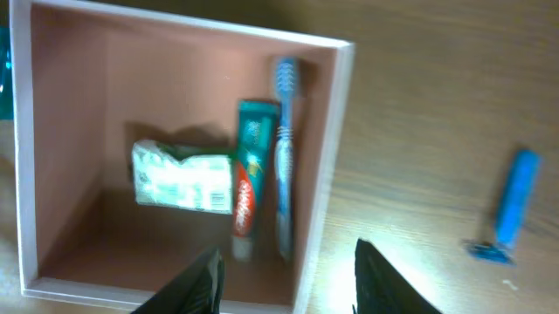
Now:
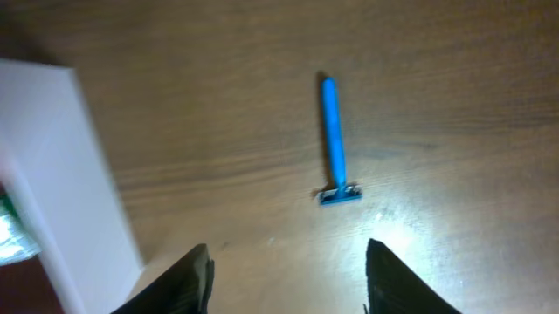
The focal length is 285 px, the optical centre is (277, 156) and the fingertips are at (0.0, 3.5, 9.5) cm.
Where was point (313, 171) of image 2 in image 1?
[469, 222]
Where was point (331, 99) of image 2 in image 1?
[525, 170]
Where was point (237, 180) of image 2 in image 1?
[405, 207]
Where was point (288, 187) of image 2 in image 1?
[443, 228]
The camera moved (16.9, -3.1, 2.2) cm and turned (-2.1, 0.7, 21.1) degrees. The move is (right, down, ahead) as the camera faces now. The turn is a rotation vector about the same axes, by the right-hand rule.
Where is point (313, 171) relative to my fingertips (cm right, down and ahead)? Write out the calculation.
Same point in image 1: (469, 222)
Lens distortion: small
Without the rotation = (469, 222) rotated by (2.1, -0.7, -21.1) degrees = (472, 139)
Parallax in x = 472 - 313 = 159 px
Pixels from centre = 472 - 277 = 195 px
Depth = (focal length * move right - pixels from centre * move ahead) / parallax = (285 * 16.9 - 195 * 2.2) / 159 = (4816.5 - 429) / 159 = 4387.5 / 159 = 27.6 cm
Right of the camera = (x - centre x) * depth / focal length = (313 - 277) * 27.6 / 285 = 3.5 cm
Down from the camera = (y - centre y) * depth / focal length = (171 - 156) * 27.6 / 285 = 1.5 cm
From the fingertips = (right, down, depth) - fingertips = (3.5, 1.5, 27.6) - (0.0, 3.5, 9.5) = (3.5, -2.0, 18.1) cm
Between the fingers? no
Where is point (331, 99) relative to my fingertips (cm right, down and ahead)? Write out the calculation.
Same point in image 1: (525, 170)
Lens distortion: small
Without the rotation = (525, 170) rotated by (2.1, -0.7, -21.1) degrees = (507, 71)
Parallax in x = 507 - 331 = 176 px
Pixels from centre = 507 - 277 = 230 px
Depth = (focal length * move right - pixels from centre * move ahead) / parallax = (285 * 16.9 - 230 * 2.2) / 176 = (4816.5 - 506) / 176 = 4310.5 / 176 = 24.5 cm
Right of the camera = (x - centre x) * depth / focal length = (331 - 277) * 24.5 / 285 = 4.6 cm
Down from the camera = (y - centre y) * depth / focal length = (99 - 156) * 24.5 / 285 = -4.9 cm
From the fingertips = (right, down, depth) - fingertips = (4.6, -4.9, 24.5) - (0.0, 3.5, 9.5) = (4.6, -8.4, 15.0) cm
Between the fingers? no
